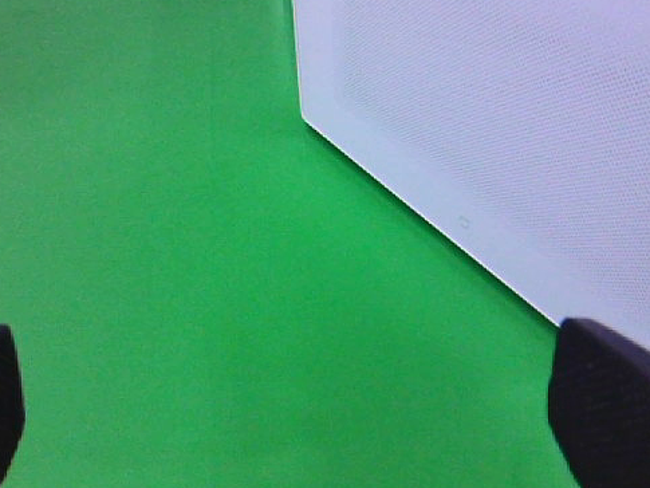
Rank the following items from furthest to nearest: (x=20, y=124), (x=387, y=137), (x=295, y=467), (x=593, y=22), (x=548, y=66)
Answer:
(x=20, y=124) → (x=387, y=137) → (x=295, y=467) → (x=548, y=66) → (x=593, y=22)

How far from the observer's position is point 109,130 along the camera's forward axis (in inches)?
22.39

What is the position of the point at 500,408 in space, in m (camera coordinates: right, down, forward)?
(0.100, 0.093, 0.394)

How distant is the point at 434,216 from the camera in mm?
465

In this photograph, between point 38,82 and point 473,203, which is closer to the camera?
point 473,203

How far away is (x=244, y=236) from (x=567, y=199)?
0.228 meters

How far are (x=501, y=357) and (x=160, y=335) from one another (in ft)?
0.706

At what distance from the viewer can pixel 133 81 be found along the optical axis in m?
0.614

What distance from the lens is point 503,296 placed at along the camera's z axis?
17.41 inches

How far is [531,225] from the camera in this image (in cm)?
38.9

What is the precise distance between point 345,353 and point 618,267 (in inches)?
6.43

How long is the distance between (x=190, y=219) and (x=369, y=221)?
0.442 feet

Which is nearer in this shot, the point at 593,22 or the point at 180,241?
the point at 593,22

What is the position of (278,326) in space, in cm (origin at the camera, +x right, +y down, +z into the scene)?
(-3.1, 5.4, 43.4)

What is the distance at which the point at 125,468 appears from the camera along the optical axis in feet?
1.243

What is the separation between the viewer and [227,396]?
0.404m

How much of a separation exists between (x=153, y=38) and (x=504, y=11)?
17.33 inches

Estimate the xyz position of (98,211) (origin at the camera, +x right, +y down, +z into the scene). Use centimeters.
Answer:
(-17.6, -2.5, 50.7)

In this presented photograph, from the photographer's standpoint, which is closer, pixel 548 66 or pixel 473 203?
pixel 548 66

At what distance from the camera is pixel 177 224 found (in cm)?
49.5

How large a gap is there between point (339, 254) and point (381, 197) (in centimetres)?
6.3

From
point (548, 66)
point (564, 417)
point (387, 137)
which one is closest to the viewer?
point (564, 417)

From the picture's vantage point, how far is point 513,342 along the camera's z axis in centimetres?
42.1
